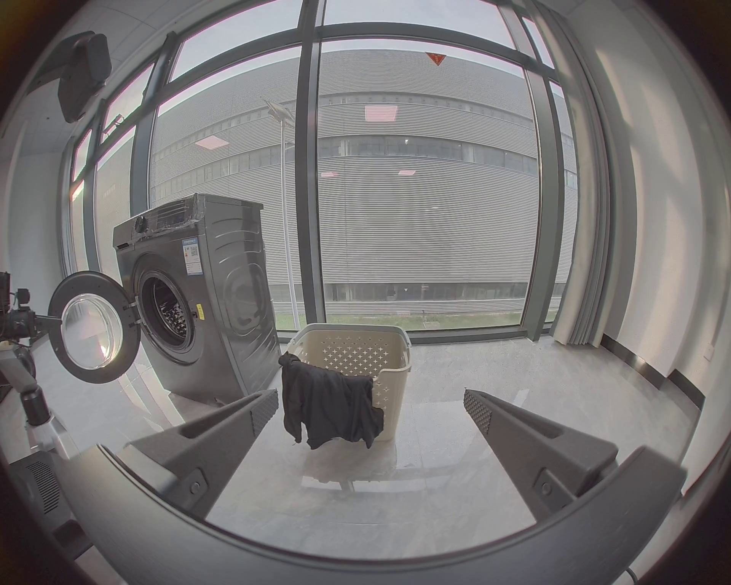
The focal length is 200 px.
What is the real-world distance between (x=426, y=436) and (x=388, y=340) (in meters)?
0.39

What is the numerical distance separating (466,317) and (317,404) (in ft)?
3.65

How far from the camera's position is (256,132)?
871 millimetres

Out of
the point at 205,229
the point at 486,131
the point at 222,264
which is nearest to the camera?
the point at 205,229

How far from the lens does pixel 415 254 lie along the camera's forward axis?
43.50 inches

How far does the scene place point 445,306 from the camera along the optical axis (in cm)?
120.8

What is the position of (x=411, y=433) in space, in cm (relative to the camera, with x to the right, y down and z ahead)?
(16.7, 52.6, 62.7)

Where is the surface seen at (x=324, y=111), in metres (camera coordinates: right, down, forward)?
(-0.226, -0.968, 0.819)

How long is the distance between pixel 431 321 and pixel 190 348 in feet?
4.20

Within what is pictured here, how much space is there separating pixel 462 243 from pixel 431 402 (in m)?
0.88

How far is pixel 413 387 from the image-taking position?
2.841ft

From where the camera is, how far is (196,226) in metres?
0.44

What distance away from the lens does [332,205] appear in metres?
1.01

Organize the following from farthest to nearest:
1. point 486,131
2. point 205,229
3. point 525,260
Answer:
point 525,260 > point 486,131 > point 205,229

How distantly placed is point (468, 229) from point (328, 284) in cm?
88.9

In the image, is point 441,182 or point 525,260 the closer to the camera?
point 441,182

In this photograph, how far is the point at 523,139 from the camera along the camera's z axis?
0.84 meters

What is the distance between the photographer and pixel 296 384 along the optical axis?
0.47 metres

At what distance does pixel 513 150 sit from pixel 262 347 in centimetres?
177.1

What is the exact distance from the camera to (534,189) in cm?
95.3

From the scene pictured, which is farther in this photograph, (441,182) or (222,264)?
(441,182)

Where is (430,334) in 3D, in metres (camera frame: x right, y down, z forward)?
(0.414, 0.282, 1.235)

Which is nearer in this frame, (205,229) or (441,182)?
(205,229)
